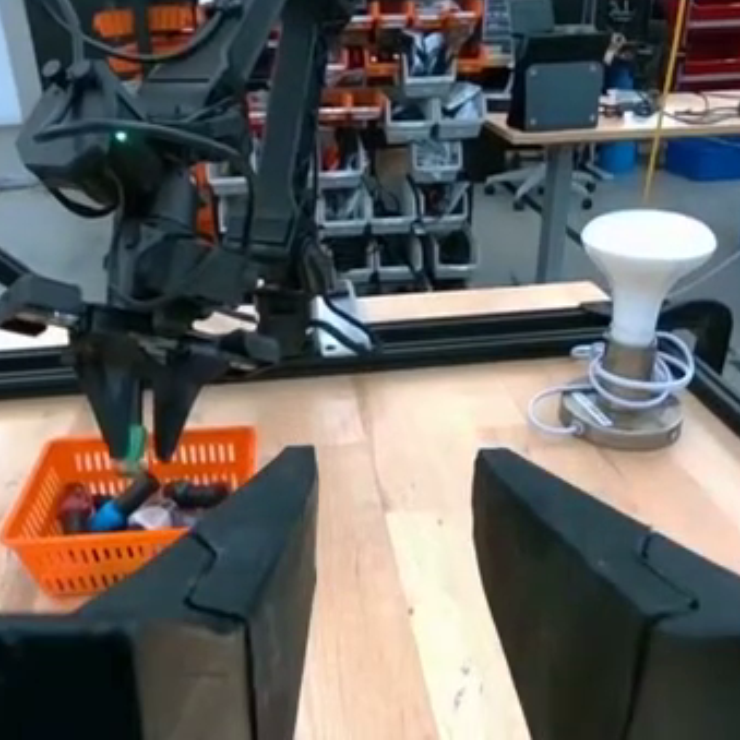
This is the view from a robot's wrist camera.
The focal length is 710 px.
Is the gripper going to be short of the orange tray @ (x=79, y=564) even after moving 37 cm in the direction it points? -> no
Does the hand have to go higher or lower in its camera image to point at the orange tray @ (x=79, y=564)? -> down
Does the end effector have to travel left to line up with the orange tray @ (x=79, y=564)? -> yes
